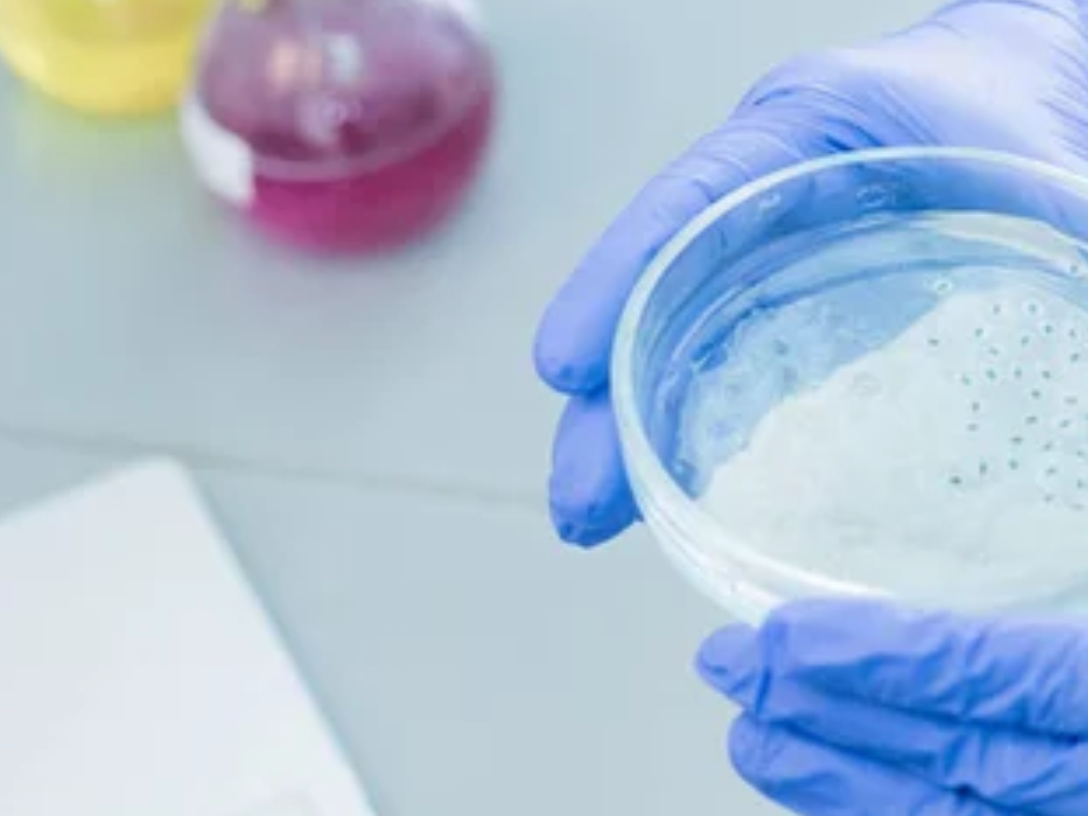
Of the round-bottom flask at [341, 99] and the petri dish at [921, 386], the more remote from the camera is the round-bottom flask.
